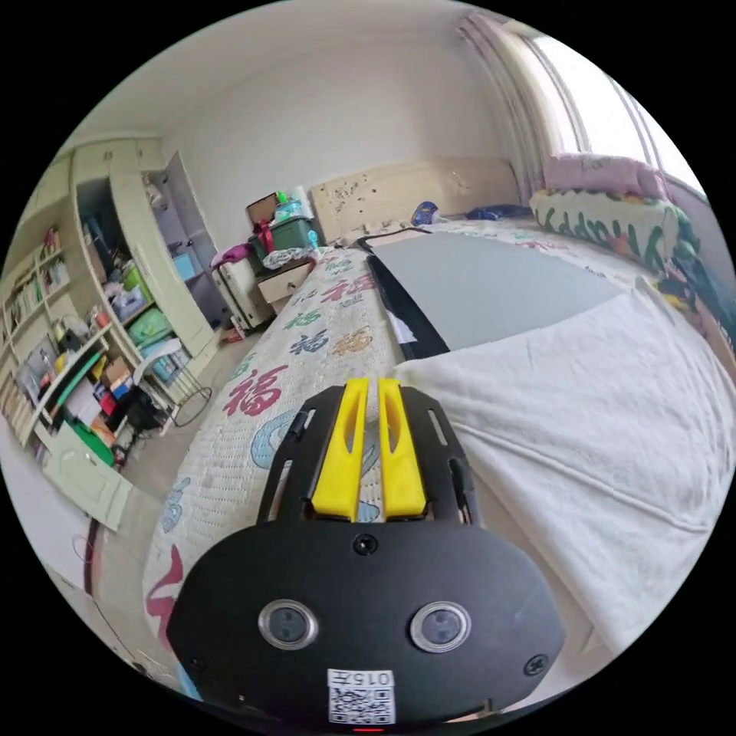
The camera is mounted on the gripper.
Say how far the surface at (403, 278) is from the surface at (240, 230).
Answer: Roughly 267.2 cm.
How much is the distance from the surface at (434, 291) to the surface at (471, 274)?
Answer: Roughly 14.8 cm.
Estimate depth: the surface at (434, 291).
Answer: Roughly 48.7 cm.
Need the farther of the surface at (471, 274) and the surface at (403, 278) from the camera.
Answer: The surface at (403, 278).
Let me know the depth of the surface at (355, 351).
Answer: Roughly 41.3 cm.
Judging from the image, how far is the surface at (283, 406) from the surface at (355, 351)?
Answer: Roughly 16.8 cm.
